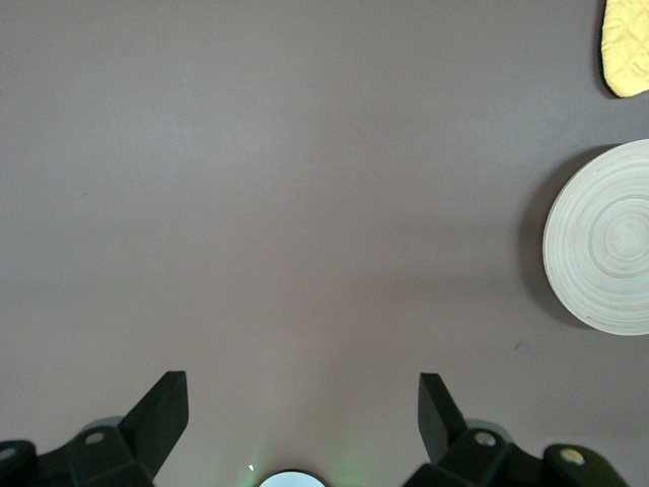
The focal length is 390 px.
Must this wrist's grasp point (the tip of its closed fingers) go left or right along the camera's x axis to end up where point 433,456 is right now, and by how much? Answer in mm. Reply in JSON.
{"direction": "right", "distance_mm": 45}

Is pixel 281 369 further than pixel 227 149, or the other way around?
pixel 281 369

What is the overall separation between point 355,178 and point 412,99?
0.471ft

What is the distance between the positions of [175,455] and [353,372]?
1.176 feet

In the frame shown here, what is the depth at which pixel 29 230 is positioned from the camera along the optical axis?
631 millimetres

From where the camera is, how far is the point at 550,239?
1.958 ft

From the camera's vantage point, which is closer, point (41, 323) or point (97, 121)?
point (97, 121)

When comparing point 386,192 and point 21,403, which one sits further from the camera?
point 21,403

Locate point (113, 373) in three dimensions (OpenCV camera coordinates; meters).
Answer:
(-0.373, 0.219, 0.677)

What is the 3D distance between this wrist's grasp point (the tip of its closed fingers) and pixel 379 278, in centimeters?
48.7

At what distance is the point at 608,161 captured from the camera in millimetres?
573

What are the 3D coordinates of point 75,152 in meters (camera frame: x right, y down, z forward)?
(-0.394, -0.149, 0.608)

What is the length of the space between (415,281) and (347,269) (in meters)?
0.113

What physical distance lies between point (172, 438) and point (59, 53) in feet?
2.183

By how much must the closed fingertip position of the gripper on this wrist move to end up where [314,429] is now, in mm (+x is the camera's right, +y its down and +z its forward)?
(-12, 260, 529)

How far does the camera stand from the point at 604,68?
0.567 m

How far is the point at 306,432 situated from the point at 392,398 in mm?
165

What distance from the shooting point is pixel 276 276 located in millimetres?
642

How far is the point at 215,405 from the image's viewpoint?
0.686 meters

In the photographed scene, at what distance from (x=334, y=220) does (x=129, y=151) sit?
336 millimetres

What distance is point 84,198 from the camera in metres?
0.621

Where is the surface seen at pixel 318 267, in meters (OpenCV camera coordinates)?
(-0.014, 0.031, 0.638)

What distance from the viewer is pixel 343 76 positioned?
584 mm

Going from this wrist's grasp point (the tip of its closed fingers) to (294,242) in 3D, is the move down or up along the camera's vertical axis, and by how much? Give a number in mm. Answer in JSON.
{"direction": "up", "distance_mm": 70}

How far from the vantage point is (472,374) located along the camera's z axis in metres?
0.672
